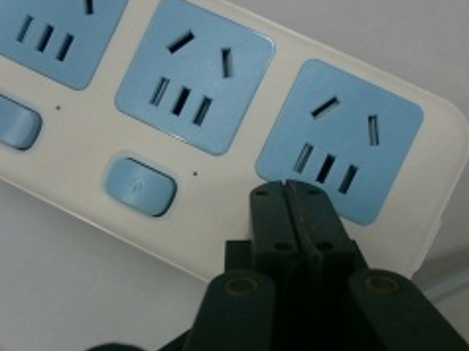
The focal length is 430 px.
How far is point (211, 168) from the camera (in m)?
0.112
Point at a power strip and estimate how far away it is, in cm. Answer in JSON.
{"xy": [79, 188], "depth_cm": 11.5}
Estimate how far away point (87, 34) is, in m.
0.115
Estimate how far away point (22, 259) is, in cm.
14.5
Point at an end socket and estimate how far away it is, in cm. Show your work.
Location: (339, 139)
Opposite edges: (281, 114), (398, 170)
Span in the image = √((398 - 281)² + (170 - 114)²) = 130 px
True span ≈ 3.3 cm
Distance = focal length · true span / span in the image = 430 · 3.3 / 130 = 10.9 cm
